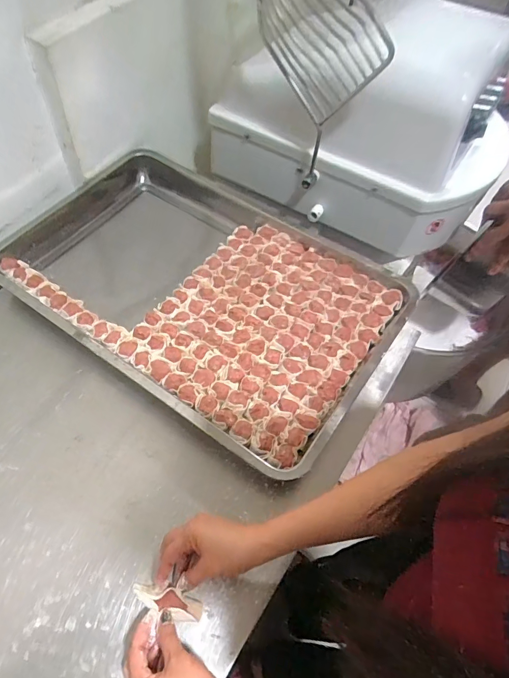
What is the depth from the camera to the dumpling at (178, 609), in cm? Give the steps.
Edge pixels: (134, 584), (201, 617)
Real size across the view ≈ 8.3 cm
Apparent size = √((201 − 134)² + (617 − 584)²) = 75 px
Focal length ≈ 390 px
Depth = focal length × real size / apparent size = 390 × 8.3 / 75 = 43.2 cm
